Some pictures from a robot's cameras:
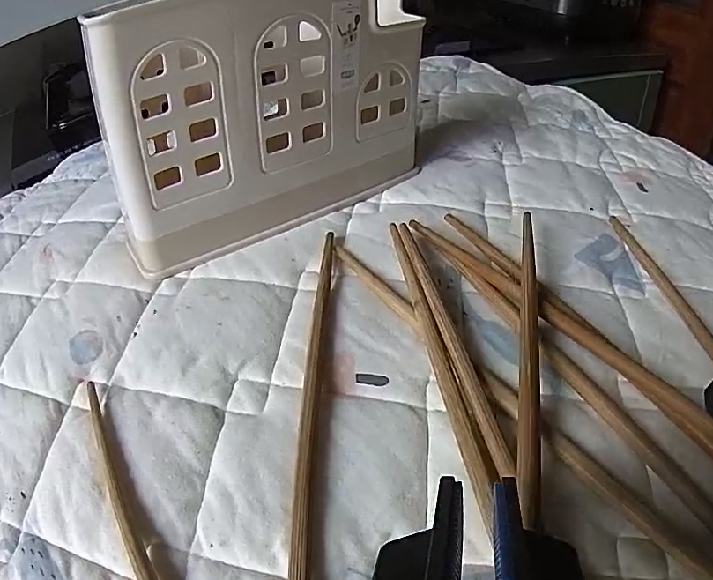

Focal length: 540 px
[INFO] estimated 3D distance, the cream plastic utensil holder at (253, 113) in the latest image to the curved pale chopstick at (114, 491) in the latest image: 0.190 m
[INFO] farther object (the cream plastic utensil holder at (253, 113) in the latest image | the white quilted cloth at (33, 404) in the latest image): The cream plastic utensil holder
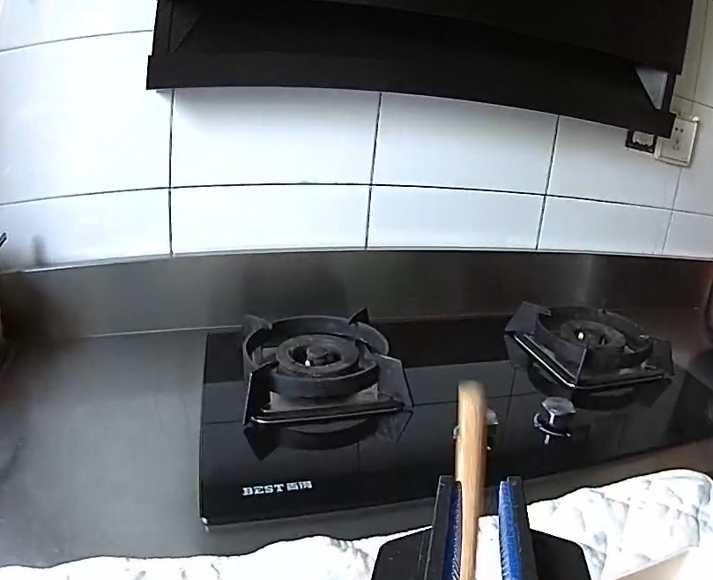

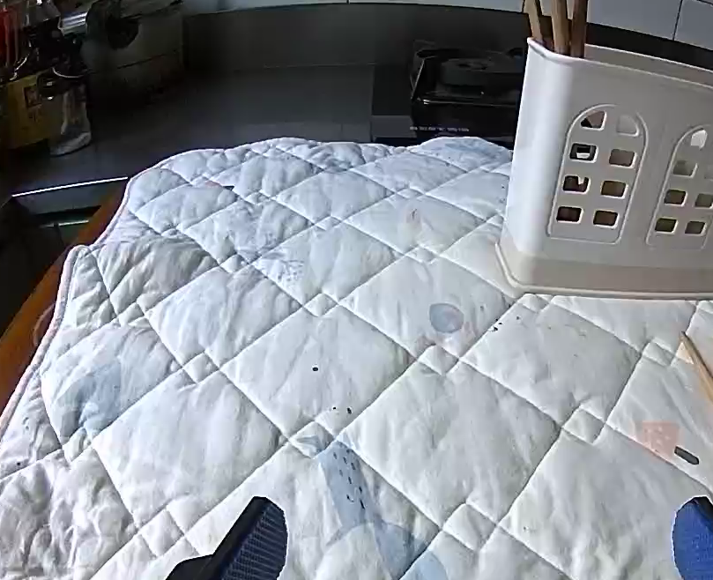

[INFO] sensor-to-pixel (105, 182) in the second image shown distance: 0.806 m
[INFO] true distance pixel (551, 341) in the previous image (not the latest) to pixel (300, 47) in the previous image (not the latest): 0.582 m
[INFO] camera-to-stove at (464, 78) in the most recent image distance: 0.726 m
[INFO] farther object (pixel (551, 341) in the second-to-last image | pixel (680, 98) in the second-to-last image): Pixel (680, 98) in the second-to-last image
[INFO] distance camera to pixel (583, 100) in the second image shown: 0.840 m
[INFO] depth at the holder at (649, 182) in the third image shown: 0.271 m
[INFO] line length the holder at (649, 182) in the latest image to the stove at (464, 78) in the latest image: 0.516 m
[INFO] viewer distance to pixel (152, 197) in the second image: 0.833 m
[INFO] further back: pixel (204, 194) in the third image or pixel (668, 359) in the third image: Pixel (204, 194) in the third image
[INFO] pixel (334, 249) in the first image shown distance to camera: 0.294 m
